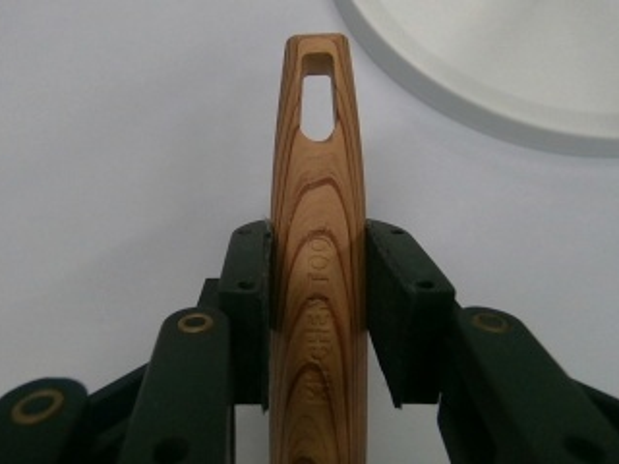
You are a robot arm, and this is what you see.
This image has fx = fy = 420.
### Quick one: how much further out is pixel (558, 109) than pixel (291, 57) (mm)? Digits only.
68

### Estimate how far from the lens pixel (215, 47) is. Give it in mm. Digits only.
174

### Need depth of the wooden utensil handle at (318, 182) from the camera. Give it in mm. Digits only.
94

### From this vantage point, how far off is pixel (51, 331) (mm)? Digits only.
131

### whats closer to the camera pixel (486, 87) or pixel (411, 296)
pixel (411, 296)

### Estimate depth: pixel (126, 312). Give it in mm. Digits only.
135

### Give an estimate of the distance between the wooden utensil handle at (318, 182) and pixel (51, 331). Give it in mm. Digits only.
104

